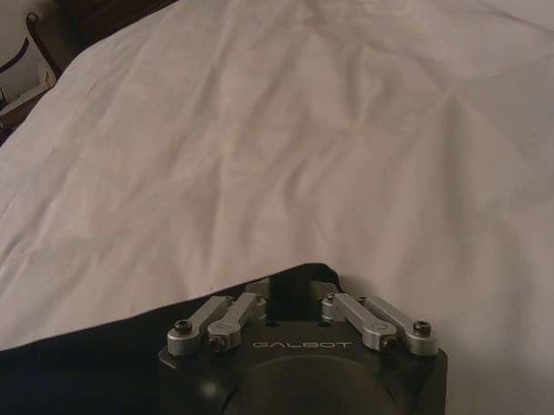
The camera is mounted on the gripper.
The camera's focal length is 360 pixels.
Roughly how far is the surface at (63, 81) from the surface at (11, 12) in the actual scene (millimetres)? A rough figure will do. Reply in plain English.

Close to 2512mm.

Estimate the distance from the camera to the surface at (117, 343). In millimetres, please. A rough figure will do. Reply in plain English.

Roughly 255mm from the viewpoint.

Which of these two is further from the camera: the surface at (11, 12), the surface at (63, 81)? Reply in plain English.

the surface at (11, 12)

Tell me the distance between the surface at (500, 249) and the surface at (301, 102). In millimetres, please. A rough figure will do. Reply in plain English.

roughly 281mm

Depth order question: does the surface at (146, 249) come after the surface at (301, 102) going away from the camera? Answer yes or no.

No

